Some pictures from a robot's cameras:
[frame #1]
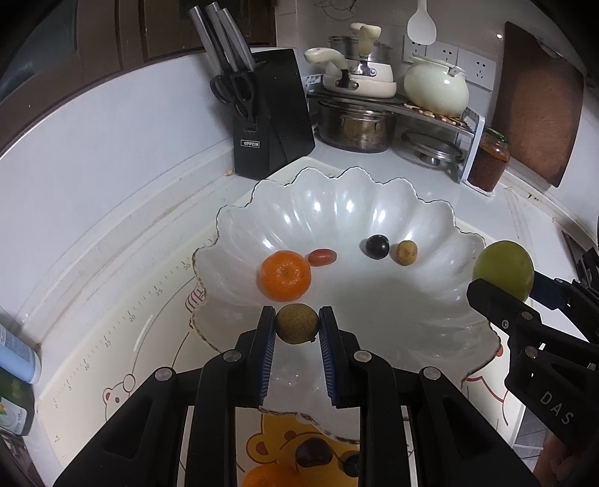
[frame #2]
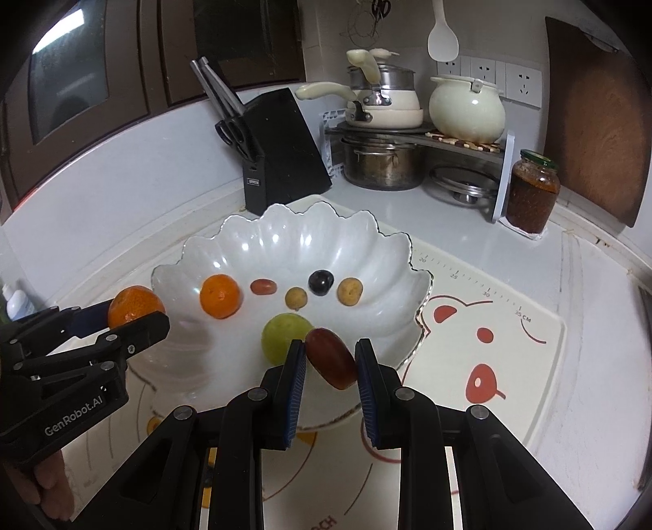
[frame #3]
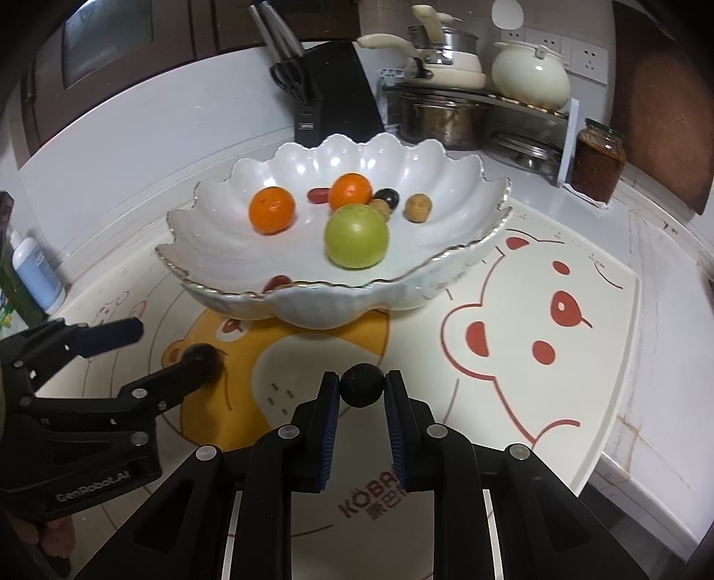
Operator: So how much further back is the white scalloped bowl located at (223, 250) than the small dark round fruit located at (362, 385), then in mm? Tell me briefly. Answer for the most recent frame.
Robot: by 109 millimetres
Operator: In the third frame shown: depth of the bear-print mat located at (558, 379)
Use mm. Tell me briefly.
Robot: The bear-print mat located at (558, 379) sits about 141 millimetres away.
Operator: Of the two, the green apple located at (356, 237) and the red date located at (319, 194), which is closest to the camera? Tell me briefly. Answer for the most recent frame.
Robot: Going with the green apple.
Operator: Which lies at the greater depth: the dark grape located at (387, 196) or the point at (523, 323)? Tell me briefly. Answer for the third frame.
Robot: I think the dark grape located at (387, 196).
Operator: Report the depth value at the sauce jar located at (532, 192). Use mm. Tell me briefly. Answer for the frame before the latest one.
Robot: I'd estimate 306 millimetres.
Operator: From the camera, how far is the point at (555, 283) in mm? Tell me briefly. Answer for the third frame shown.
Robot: The camera is 200 millimetres from the point at (555, 283).
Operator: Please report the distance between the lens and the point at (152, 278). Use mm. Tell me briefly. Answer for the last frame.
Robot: It's 245 millimetres away.
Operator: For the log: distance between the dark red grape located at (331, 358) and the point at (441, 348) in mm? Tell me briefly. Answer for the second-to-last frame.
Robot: The distance is about 160 millimetres.
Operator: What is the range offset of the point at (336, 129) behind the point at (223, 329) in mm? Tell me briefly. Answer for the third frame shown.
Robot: By about 203 millimetres.
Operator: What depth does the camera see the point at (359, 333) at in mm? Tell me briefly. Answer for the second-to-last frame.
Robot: About 233 millimetres from the camera.
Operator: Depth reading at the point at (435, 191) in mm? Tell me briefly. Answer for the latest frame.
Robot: 259 millimetres, roughly.
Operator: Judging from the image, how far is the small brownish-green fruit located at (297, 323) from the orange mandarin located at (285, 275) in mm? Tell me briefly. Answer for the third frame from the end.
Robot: Best guess: 97 millimetres.
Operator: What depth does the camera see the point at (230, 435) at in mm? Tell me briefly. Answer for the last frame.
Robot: The depth is 134 millimetres.
